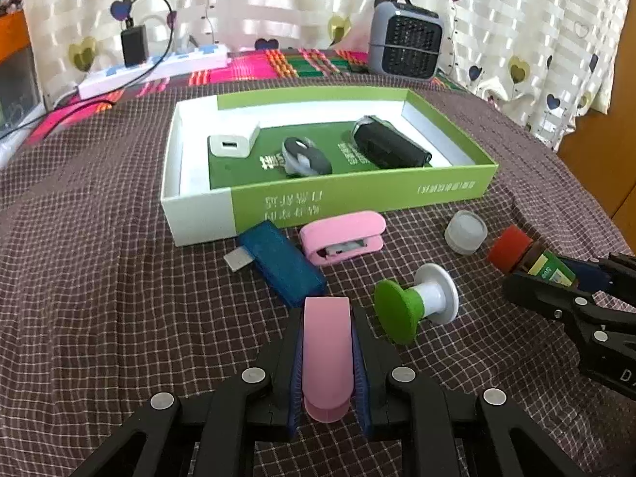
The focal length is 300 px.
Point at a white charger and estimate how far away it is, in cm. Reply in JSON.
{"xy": [233, 142], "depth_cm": 21.8}
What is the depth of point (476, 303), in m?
0.164
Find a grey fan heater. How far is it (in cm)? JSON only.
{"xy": [405, 38], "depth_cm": 35.4}
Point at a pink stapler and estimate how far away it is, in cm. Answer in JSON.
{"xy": [344, 237], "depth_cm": 16.0}
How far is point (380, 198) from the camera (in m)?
0.188
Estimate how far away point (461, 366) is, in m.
0.134
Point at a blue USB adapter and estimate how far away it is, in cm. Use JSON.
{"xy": [281, 264], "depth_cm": 15.1}
